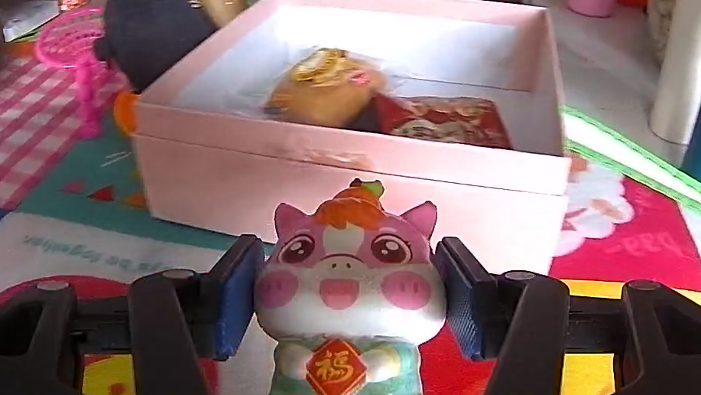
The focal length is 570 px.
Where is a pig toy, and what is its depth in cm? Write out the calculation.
Location: (349, 292)
Edge pixels: (254, 295), (443, 291)
Span in pixels = √((443 − 254)² + (295 − 291)²) = 189 px
Real span ≈ 3.9 cm
Depth = focal length × real span ÷ span in pixels = 570 × 3.9 ÷ 189 = 11.8 cm
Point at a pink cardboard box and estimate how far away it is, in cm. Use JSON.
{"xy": [218, 164], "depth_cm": 25.1}
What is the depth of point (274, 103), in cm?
33.9
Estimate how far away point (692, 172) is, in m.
0.463
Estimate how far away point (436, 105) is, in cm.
34.3
